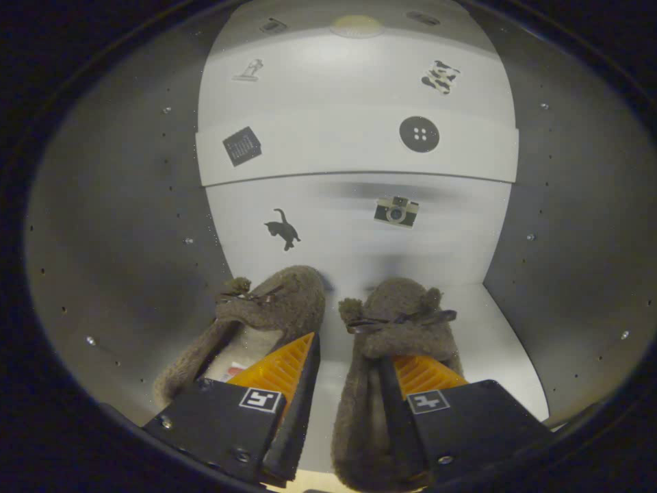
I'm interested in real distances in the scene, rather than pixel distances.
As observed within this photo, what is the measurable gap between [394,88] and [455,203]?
0.15 meters

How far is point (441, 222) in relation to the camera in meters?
0.21

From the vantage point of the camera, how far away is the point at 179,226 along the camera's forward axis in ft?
0.60

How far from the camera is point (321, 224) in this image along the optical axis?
22.9cm

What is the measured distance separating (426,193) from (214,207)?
23.4cm

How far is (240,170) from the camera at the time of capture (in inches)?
8.15

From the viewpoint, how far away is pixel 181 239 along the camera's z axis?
188 millimetres

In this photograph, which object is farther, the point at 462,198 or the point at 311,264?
the point at 311,264

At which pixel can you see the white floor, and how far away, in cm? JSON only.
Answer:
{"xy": [498, 342], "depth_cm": 15.3}

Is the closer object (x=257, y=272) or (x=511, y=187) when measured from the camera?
(x=511, y=187)

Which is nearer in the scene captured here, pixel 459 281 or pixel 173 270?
pixel 173 270

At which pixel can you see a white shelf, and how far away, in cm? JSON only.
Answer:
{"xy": [354, 147], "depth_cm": 18.4}

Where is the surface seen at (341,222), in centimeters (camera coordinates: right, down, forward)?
(1.3, -2.8, 22.6)

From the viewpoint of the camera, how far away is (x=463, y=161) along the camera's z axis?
0.564 feet

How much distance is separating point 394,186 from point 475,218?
0.332 feet

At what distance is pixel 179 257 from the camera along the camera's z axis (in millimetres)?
185

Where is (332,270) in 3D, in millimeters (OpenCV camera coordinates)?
(5, 32, 259)

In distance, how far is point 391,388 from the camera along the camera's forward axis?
7.8cm

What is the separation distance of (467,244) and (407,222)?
8.1 cm
